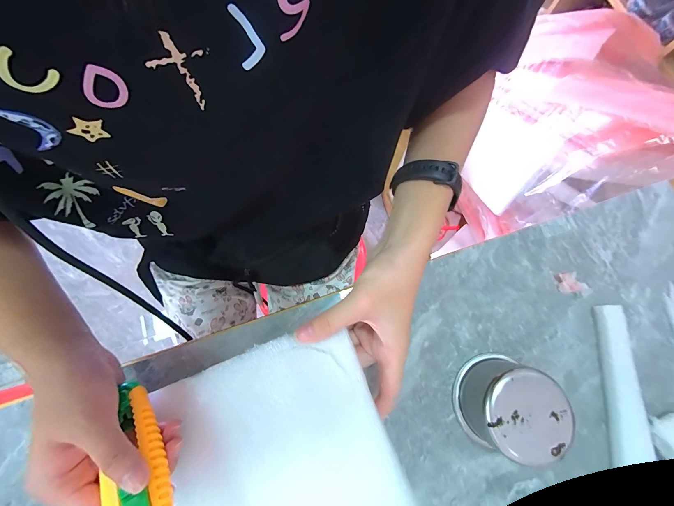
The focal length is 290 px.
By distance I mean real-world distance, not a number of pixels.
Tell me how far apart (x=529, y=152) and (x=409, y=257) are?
629 mm

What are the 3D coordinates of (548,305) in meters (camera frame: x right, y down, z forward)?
(0.205, 0.050, 0.280)

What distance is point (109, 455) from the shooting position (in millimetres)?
174

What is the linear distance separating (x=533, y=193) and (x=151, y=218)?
69.3 cm

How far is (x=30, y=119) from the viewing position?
15.3cm

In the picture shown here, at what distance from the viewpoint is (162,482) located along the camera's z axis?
185 millimetres

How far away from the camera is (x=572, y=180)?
0.626 m

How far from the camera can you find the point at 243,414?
21.1 centimetres

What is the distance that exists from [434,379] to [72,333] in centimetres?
30.5

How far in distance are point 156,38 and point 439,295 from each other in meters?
0.274

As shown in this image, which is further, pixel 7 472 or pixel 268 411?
pixel 7 472

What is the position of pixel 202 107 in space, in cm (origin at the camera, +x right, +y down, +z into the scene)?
(-7.8, -8.4, 16.7)

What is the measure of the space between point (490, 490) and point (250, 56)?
1.176 feet

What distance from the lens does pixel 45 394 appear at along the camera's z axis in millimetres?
192

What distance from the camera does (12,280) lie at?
0.767 ft

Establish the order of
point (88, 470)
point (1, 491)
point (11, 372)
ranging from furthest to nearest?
point (11, 372), point (1, 491), point (88, 470)

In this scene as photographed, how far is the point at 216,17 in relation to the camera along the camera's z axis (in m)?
0.129

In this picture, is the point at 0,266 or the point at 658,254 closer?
the point at 0,266

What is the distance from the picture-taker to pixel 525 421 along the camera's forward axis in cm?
21.5

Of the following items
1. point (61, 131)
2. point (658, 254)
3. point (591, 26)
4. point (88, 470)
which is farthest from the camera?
point (591, 26)

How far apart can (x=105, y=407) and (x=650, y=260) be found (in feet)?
1.617

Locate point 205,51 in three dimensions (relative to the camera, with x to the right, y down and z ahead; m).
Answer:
(-0.064, -0.098, 0.140)

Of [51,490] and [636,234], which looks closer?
[51,490]
